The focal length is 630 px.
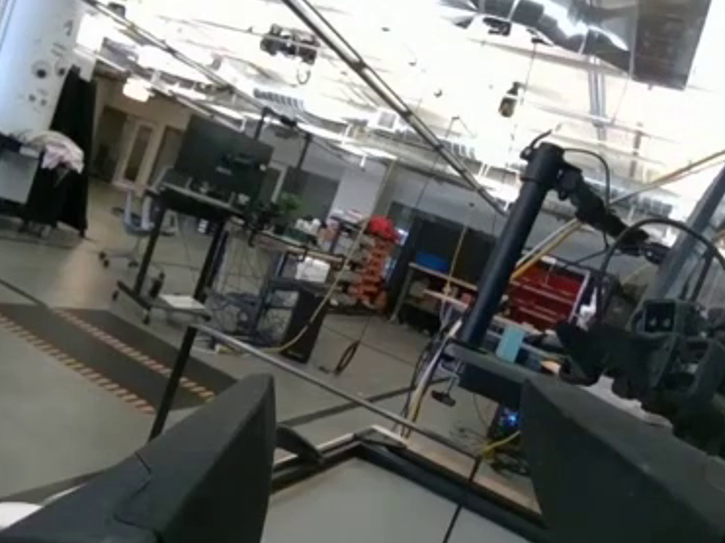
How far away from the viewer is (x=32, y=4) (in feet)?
11.16

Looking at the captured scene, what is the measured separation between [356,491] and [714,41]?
11.750 feet

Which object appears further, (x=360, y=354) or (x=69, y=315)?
(x=360, y=354)

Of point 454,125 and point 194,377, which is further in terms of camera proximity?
point 454,125

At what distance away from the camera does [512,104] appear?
4.20 m

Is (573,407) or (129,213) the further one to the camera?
(129,213)

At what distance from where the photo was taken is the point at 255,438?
8.8 cm

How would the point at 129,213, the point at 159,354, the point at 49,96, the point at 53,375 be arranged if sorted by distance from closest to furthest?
the point at 53,375 → the point at 159,354 → the point at 49,96 → the point at 129,213

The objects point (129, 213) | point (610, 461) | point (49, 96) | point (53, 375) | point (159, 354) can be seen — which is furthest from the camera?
point (129, 213)

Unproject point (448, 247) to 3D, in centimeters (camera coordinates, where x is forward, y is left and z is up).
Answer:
(429.6, -57.3, 16.1)

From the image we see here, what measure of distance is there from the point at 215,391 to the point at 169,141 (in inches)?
91.78

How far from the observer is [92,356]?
7.681 feet

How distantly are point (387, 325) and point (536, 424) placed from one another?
14.344 ft

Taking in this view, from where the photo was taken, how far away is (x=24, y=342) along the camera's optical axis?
2.24 m

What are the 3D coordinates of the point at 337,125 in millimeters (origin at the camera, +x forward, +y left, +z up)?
(4443, 182, 1011)

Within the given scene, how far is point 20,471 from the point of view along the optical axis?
155.8 cm

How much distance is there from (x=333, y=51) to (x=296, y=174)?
0.86 metres

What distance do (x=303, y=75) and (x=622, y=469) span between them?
4513 millimetres

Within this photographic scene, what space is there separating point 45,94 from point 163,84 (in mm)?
980

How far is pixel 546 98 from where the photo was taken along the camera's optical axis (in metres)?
4.22

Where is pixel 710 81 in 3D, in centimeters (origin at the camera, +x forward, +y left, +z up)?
(366.4, -197.3, 108.1)

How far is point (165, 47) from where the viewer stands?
4248 millimetres

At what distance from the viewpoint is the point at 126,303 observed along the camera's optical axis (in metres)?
3.05
